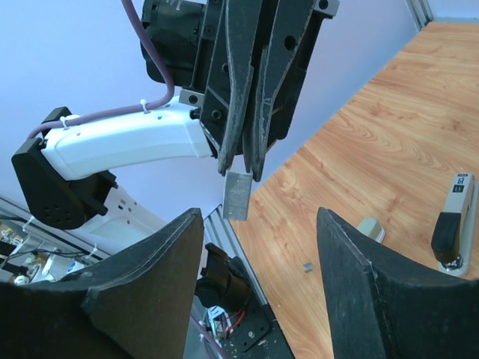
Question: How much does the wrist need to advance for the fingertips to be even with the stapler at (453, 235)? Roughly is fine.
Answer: The remaining forward travel before the fingers are even with the stapler at (453, 235) is 5 inches.

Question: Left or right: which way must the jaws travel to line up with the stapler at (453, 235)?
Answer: To line up with the stapler at (453, 235), the gripper must shift right.

